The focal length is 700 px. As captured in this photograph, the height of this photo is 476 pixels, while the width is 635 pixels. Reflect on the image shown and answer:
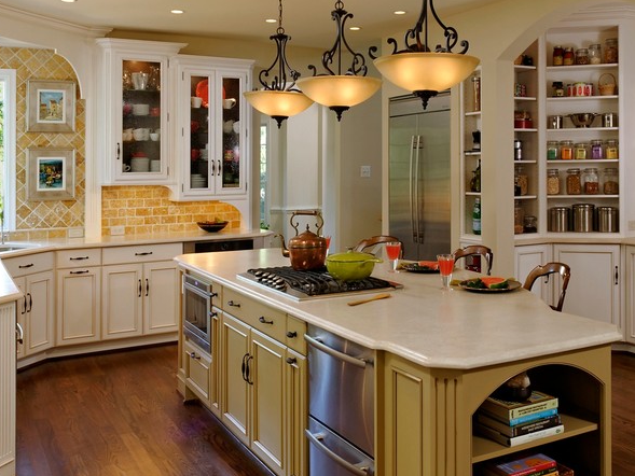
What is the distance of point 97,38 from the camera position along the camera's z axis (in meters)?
6.15

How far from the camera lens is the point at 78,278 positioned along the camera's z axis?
5.79m

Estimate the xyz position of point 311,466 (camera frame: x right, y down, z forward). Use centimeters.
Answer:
(-2, 92, 290)

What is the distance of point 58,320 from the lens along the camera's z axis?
575 centimetres

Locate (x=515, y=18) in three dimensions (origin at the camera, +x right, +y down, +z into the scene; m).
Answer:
(1.39, -1.54, 4.78)

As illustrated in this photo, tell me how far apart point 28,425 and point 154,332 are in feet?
6.14

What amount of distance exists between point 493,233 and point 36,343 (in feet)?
11.5

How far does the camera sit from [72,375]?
5374 millimetres

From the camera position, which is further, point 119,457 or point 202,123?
point 202,123

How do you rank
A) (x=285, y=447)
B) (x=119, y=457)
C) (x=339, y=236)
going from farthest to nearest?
1. (x=339, y=236)
2. (x=119, y=457)
3. (x=285, y=447)

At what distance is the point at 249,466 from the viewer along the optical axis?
3.57m

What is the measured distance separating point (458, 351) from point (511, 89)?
349cm

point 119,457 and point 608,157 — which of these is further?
point 608,157

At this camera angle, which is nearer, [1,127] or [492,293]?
[492,293]

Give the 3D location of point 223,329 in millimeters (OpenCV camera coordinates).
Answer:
(-490, 481, 3844)

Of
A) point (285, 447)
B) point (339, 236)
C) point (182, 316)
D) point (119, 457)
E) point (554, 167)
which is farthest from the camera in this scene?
point (339, 236)

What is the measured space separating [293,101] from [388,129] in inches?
86.7

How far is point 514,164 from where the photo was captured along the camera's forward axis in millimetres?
5431

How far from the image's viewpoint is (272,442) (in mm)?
3245

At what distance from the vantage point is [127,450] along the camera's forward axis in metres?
3.86

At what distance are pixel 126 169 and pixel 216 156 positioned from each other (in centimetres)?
77

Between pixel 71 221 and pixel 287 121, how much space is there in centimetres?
289

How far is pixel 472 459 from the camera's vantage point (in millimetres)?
2166
